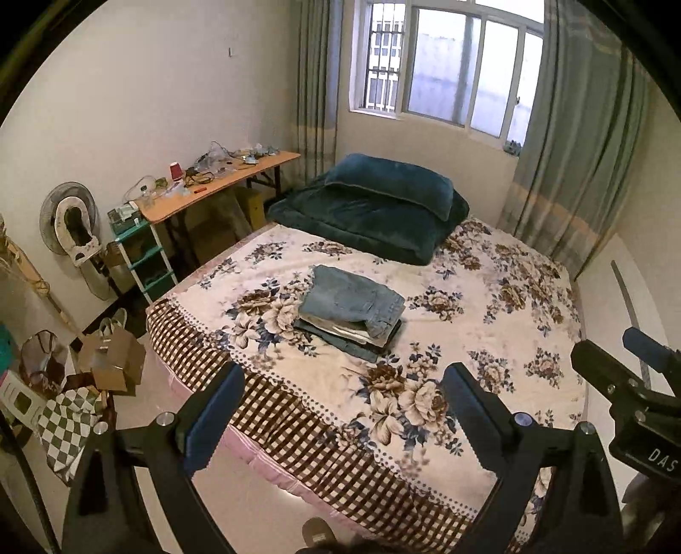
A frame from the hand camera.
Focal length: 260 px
**Question:** The spot at 379,180 — depth? (in m) Answer in a sentence.
**Answer:** It's about 1.278 metres away.

**Question:** How far is the spot at 367,501 from me, looking through this camera? (in m) Tell me briefly.
**Answer:** 0.509 metres or so.

**Question:** Would you say the spot at 492,269 lies more than 3 metres from where the camera is?
**Answer:** No.

